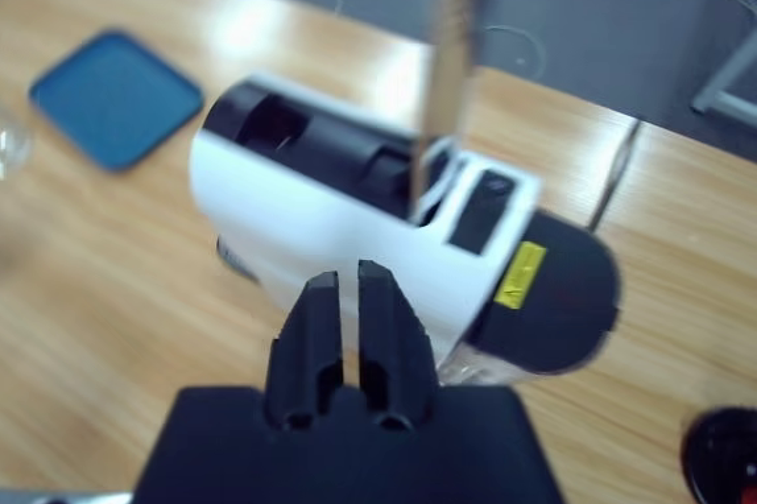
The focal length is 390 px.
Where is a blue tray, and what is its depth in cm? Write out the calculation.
Position in the image: (114, 96)
Endpoints: (72, 141), (156, 57)
Size in pixels = sqrt((156 - 72)^2 + (141 - 57)^2) = 119 px
Actual size ≈ 16.9 cm
Depth = focal length * actual size / size in pixels = 390 * 16.9 / 119 = 55.4 cm
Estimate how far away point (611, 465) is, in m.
0.344
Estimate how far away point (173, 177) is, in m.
0.488
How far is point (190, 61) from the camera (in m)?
0.560
